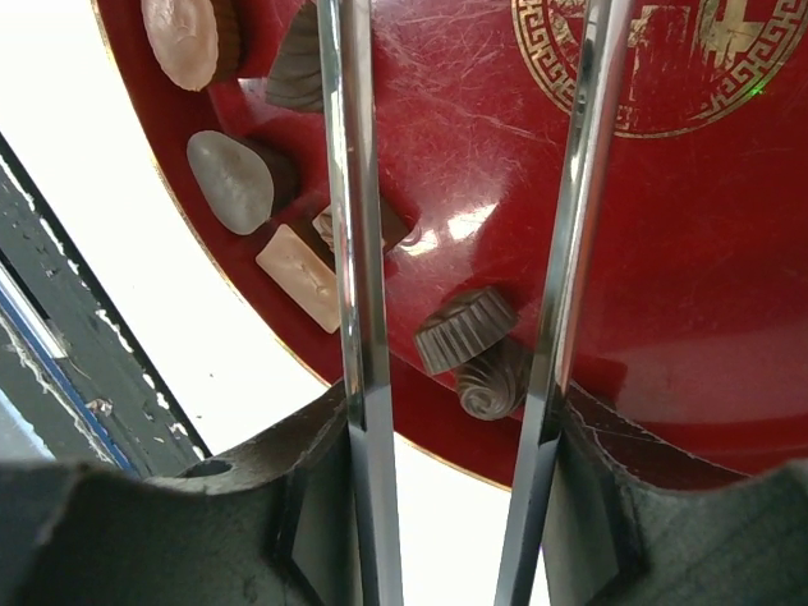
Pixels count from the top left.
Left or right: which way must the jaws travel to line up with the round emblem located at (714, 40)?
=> right
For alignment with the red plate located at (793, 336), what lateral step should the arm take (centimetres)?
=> right by 9.7
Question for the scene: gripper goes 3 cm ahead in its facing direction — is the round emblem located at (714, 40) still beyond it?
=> yes
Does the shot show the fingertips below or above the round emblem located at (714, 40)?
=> below
